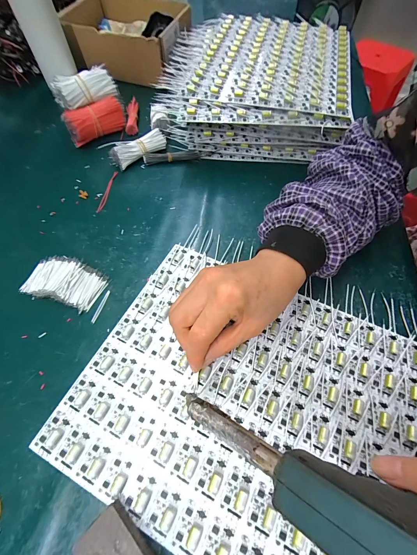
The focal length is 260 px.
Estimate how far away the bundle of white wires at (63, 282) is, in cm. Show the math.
Edge pixels: (33, 270), (101, 293)
True size: about 8.2 cm
Apparent size = sqrt((101 - 33)^2 + (293 - 270)^2) = 72 px
Distance = focal length * true size / apparent size = 260 * 8.2 / 72 = 29.6 cm
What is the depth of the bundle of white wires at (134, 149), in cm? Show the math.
Edge pixels: (111, 162), (164, 134)
True size: about 9.4 cm
Apparent size = sqrt((164 - 111)^2 + (162 - 134)^2) = 60 px
Distance = focal length * true size / apparent size = 260 * 9.4 / 60 = 40.7 cm
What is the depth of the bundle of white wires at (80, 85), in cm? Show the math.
Edge pixels: (53, 96), (113, 79)
True size: about 10.0 cm
Apparent size = sqrt((113 - 53)^2 + (96 - 79)^2) = 62 px
Distance = focal length * true size / apparent size = 260 * 10.0 / 62 = 41.9 cm
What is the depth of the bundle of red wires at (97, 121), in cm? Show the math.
Edge pixels: (68, 130), (123, 108)
True size: about 10.1 cm
Apparent size = sqrt((123 - 68)^2 + (130 - 108)^2) = 59 px
Distance = focal length * true size / apparent size = 260 * 10.1 / 59 = 44.5 cm
